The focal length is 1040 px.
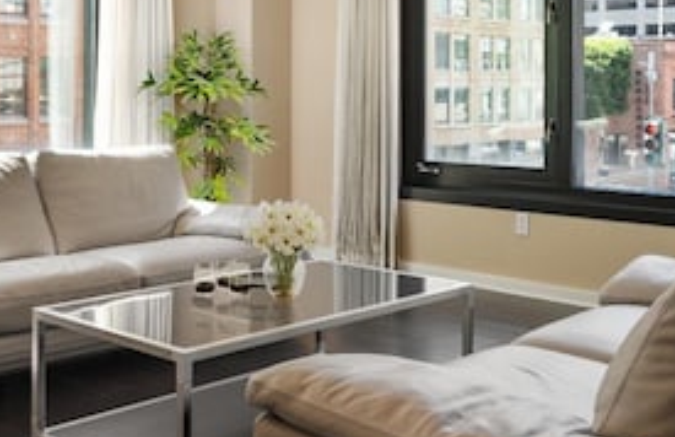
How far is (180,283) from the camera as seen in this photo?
4.31m

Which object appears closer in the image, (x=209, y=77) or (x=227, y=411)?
(x=227, y=411)

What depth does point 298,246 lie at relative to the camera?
3669 millimetres

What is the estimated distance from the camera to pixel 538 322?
17.1 feet

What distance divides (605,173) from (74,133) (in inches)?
121

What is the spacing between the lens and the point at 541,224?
5.81 m

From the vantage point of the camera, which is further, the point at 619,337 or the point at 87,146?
the point at 87,146

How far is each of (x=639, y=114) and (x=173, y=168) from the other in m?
2.48

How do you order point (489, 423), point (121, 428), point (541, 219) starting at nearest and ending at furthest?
1. point (489, 423)
2. point (121, 428)
3. point (541, 219)

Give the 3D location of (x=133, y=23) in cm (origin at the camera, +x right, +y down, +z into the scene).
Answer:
(-125, -119, 620)

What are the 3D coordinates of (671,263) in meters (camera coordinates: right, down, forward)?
(1.18, 0.15, 3.83)

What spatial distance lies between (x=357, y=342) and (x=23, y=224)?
1583mm

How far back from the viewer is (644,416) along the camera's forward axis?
186 centimetres

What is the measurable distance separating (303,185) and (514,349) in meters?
4.03

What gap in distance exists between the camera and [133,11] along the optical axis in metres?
6.18

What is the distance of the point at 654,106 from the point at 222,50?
2.59m

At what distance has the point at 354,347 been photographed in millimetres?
4579

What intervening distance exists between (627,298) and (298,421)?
5.80 feet

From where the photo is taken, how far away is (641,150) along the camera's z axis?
5.59 m

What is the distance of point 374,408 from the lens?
2051 mm

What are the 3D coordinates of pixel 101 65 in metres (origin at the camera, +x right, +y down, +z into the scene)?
(-1.42, -0.92, 6.09)

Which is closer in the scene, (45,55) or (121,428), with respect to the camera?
(121,428)

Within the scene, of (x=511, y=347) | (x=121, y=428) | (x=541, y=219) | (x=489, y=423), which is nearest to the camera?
(x=489, y=423)
